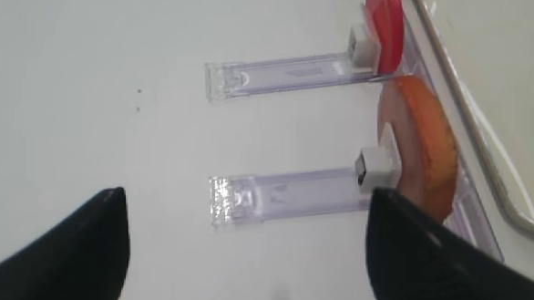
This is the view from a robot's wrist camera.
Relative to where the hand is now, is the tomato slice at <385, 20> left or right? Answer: right
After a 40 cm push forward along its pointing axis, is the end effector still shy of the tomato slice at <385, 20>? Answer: no
